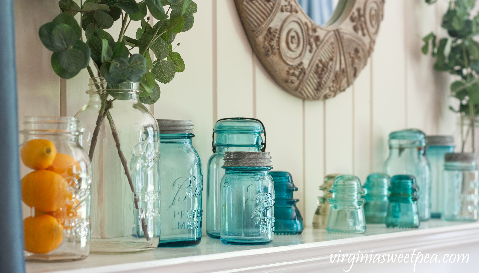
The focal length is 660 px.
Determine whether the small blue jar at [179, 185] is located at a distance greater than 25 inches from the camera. Yes
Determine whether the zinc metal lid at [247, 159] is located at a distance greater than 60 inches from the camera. No
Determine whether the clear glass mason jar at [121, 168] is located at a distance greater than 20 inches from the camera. Yes
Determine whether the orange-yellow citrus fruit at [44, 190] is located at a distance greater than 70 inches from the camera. No
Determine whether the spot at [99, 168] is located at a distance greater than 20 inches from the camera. Yes
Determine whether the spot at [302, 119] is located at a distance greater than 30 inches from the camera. Yes
